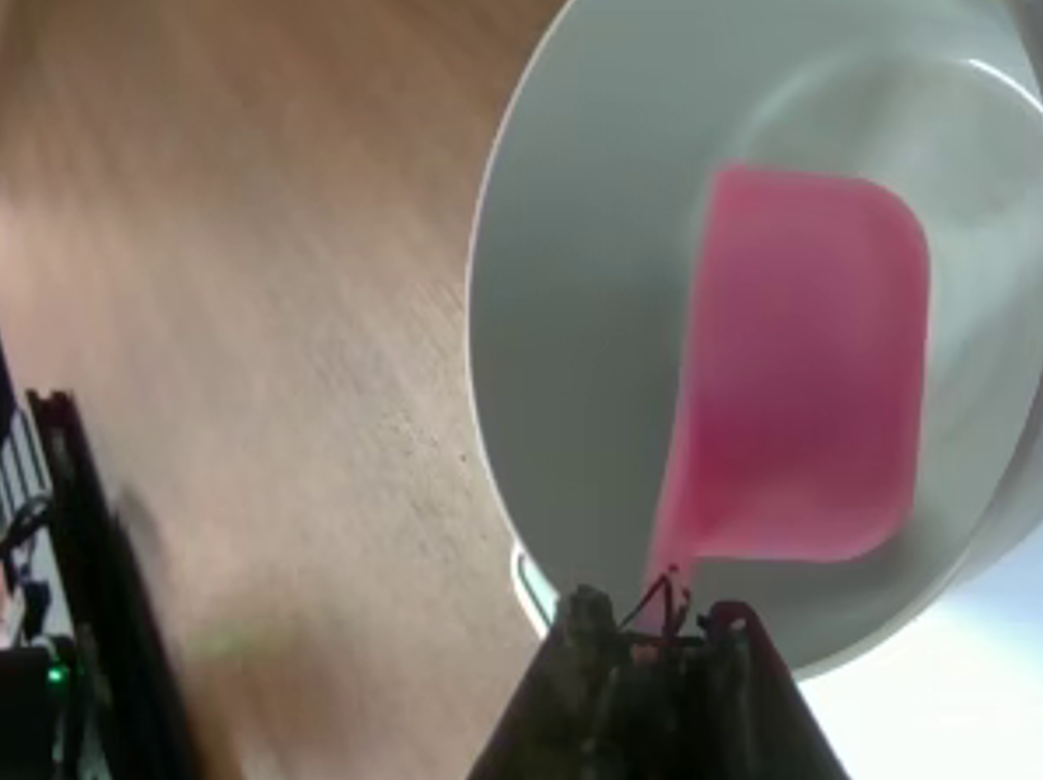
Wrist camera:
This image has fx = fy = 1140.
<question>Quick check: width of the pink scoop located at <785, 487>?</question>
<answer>2.9 cm</answer>
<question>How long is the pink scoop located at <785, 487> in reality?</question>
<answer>4.8 cm</answer>
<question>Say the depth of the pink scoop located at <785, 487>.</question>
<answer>13.4 cm</answer>
